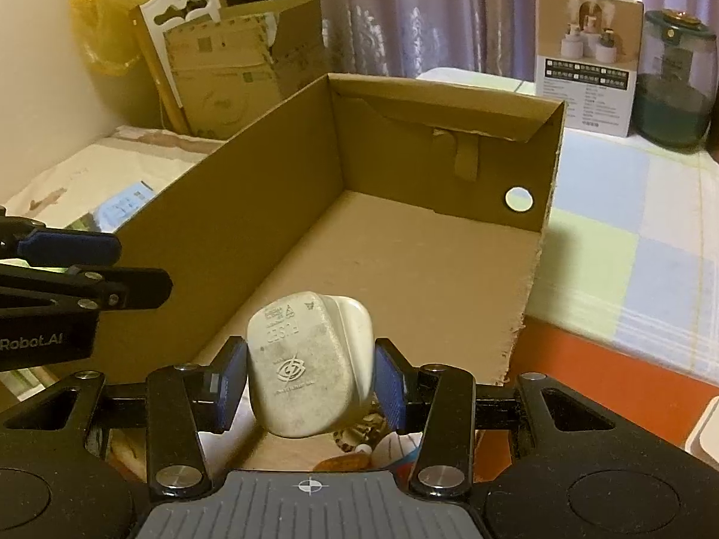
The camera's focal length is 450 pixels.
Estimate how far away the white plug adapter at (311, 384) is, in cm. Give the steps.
Actual size: about 4.3 cm
Opposite edges: (309, 292), (313, 435)
Size in the image = sqrt((313 - 309)^2 + (435 - 292)^2) = 143 px
Distance from the camera = focal length * actual size / size in the image = 450 * 4.3 / 143 = 13.5 cm
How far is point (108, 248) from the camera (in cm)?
21.1
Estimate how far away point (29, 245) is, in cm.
17.6
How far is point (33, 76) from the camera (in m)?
1.21
